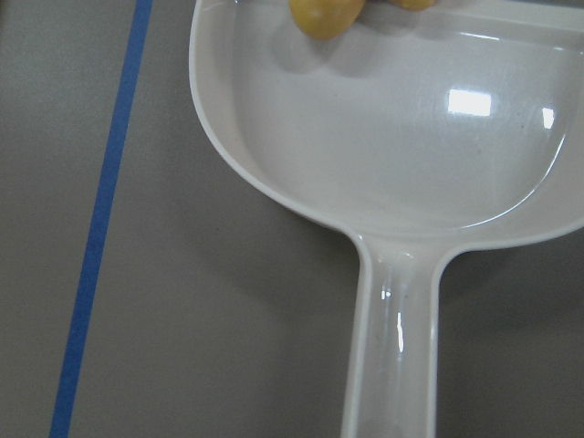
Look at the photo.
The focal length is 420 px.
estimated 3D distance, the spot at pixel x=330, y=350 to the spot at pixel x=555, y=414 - 11.9 cm
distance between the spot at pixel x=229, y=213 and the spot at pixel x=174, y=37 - 11.2 cm
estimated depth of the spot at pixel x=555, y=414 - 21.6 cm
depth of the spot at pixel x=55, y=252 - 23.6 cm
